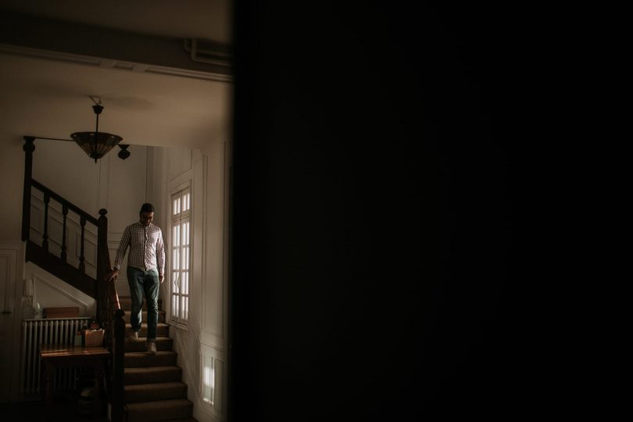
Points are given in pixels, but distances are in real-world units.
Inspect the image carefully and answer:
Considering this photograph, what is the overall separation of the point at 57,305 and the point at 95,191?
7.03 feet

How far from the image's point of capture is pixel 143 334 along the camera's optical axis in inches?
298

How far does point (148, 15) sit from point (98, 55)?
0.51 m

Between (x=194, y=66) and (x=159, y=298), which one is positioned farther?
(x=159, y=298)

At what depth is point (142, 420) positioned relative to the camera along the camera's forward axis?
19.9 feet

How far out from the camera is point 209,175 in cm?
642

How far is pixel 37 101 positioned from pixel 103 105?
0.57m

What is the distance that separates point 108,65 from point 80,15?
408 mm

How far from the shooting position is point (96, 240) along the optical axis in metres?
8.84

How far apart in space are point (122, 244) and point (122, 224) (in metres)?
2.94

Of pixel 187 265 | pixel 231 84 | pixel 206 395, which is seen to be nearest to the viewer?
pixel 231 84

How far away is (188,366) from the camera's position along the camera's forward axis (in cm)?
679

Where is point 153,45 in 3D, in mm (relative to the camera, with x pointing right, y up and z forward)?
(-1217, 1235, 4098)

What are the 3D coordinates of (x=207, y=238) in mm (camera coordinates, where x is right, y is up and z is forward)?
(-1258, -320, 6328)

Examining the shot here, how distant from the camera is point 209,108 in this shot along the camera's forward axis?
5.14 metres

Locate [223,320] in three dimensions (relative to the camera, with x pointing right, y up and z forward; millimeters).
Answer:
(-962, -1132, 5695)

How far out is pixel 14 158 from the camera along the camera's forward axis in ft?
23.8

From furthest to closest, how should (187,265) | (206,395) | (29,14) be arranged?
(187,265), (206,395), (29,14)

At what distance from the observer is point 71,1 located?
3.57 metres

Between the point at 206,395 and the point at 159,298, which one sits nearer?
the point at 206,395

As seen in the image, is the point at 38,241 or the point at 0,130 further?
the point at 38,241

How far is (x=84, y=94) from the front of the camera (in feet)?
15.6

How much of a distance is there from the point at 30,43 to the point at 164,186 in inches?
193
